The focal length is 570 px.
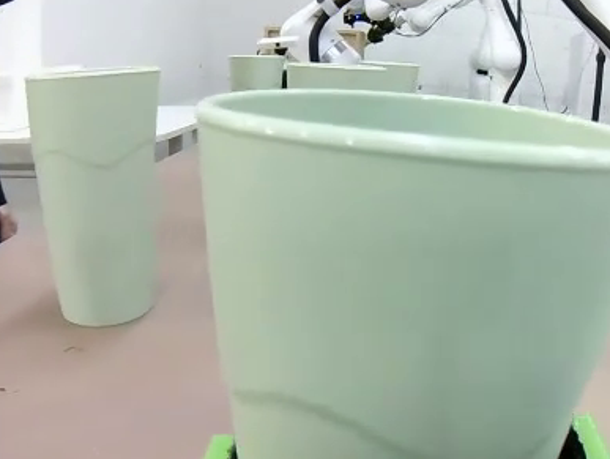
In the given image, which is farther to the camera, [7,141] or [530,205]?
[7,141]

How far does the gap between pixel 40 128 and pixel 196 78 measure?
3.305m

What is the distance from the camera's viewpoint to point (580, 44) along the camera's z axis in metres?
3.084

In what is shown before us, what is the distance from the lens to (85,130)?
309 millimetres

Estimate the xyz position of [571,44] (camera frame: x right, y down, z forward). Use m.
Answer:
(1.590, -1.153, 3.101)

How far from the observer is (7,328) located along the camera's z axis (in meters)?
0.347

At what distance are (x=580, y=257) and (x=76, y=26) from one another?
230.2cm

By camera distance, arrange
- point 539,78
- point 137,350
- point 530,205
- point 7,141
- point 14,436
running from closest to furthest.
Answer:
point 530,205 < point 14,436 < point 137,350 < point 7,141 < point 539,78

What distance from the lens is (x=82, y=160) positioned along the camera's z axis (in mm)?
315

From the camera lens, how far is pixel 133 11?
2.478 meters

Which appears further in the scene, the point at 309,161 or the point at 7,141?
the point at 7,141

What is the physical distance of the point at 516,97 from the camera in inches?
123.30

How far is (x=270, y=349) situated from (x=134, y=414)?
0.737 ft

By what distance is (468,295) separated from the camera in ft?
0.205

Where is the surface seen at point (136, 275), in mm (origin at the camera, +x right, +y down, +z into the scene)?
(-110, 29, 362)

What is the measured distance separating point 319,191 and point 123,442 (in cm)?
22.9

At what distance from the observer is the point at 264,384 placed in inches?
3.08

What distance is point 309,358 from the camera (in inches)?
2.80

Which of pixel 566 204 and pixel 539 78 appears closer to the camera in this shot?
pixel 566 204

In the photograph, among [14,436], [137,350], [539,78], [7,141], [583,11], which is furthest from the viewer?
[539,78]

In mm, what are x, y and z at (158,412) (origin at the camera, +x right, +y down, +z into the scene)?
(-76, 91, 273)

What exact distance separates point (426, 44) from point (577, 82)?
972 mm
